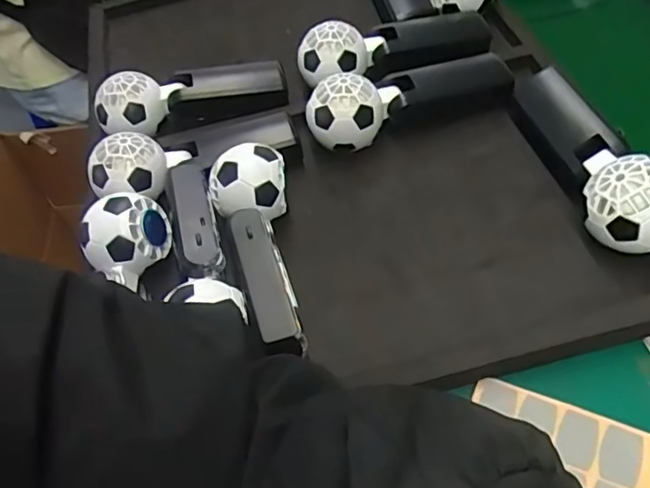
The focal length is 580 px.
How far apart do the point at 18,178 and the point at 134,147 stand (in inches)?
23.66

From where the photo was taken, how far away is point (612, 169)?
0.387 m

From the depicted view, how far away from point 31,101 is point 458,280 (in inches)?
37.32

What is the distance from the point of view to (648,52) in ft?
2.188

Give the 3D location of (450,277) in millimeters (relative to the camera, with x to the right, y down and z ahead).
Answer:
(89, 24, 415)

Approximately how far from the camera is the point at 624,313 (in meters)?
0.373

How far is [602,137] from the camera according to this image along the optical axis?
42.8cm

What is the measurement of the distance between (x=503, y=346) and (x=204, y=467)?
0.680 ft

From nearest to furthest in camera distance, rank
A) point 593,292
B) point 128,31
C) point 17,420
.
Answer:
point 17,420, point 593,292, point 128,31

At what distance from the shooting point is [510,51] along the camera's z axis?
1.759ft

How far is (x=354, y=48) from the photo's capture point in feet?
1.705

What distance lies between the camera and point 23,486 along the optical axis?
0.639 ft

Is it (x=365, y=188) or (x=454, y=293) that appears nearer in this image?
(x=454, y=293)

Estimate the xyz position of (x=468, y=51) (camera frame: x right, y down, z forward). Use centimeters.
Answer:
(12.8, -17.1, 52.0)

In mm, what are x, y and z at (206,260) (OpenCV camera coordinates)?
(-81, 11, 388)

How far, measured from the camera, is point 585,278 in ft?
1.314

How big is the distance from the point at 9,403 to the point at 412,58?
17.26 inches

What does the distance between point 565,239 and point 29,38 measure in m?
0.942

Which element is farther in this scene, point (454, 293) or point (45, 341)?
point (454, 293)

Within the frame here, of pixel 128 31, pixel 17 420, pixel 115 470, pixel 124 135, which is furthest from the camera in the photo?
pixel 128 31

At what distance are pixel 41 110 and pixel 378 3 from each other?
0.711m

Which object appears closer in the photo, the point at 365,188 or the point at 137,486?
the point at 137,486

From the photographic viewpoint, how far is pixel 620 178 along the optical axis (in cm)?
38.1
